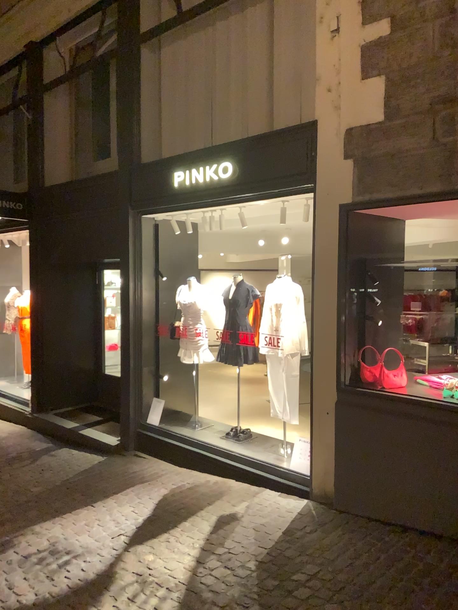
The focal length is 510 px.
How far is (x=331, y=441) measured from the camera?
13.2 feet

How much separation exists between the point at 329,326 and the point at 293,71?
214cm

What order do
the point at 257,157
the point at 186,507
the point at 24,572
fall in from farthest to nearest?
the point at 257,157 → the point at 186,507 → the point at 24,572

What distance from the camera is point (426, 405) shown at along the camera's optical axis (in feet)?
11.5

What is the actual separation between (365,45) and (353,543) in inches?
138

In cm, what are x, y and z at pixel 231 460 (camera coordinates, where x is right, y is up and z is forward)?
(3, -157, 494)

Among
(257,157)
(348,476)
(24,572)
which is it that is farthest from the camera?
(257,157)

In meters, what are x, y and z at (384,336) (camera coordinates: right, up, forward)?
(1.31, -0.32, 4.26)

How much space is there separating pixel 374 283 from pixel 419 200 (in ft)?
3.01

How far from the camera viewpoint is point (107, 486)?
4.78 m

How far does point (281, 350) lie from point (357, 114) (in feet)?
6.59

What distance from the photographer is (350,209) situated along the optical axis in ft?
12.8

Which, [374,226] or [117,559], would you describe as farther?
[374,226]

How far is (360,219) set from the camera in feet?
13.8

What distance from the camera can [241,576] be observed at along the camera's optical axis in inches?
122

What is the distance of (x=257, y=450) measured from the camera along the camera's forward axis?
496cm

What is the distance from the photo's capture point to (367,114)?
374 centimetres

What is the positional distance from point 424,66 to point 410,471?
2.77 m

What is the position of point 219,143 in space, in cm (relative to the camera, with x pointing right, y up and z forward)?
(-8, 148, 483)

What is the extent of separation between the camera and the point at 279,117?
4.35 meters

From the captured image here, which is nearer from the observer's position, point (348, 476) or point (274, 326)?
point (348, 476)

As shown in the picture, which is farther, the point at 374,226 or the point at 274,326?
the point at 274,326

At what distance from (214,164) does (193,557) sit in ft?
11.0
